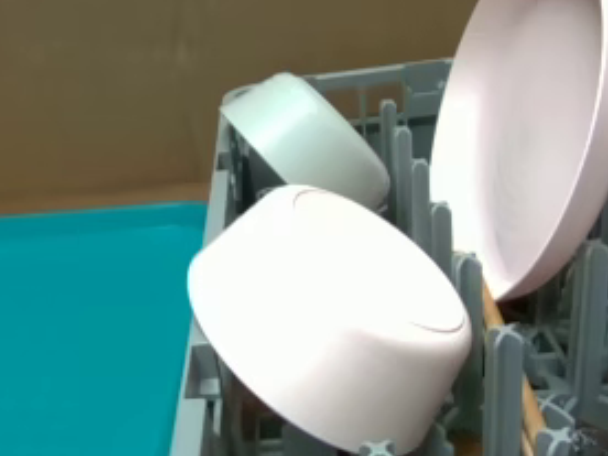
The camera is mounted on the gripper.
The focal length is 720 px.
Question: I'm curious how wide the white bowl at 324,300 is.
Answer: Best guess: 4.0 inches.

